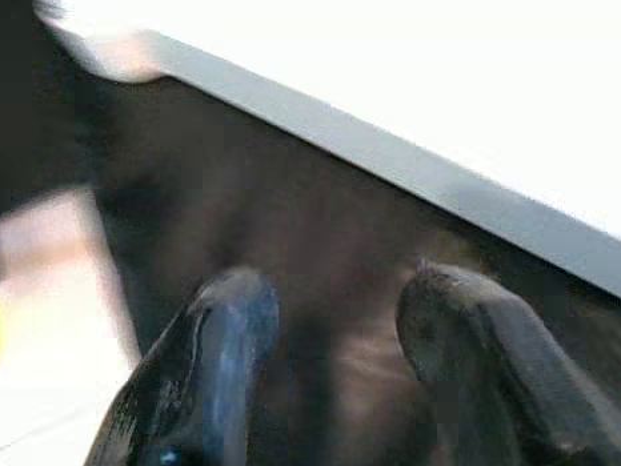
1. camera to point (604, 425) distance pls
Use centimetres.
Estimated at 5.9 centimetres.
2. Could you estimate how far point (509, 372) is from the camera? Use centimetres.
The camera is 6.5 centimetres from point (509, 372).
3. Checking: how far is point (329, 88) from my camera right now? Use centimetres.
It's roughly 22.5 centimetres from the lens.
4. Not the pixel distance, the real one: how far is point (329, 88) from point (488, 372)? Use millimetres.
That's roughly 175 millimetres.
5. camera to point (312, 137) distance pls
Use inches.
9.1 inches or so.
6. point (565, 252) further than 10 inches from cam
no
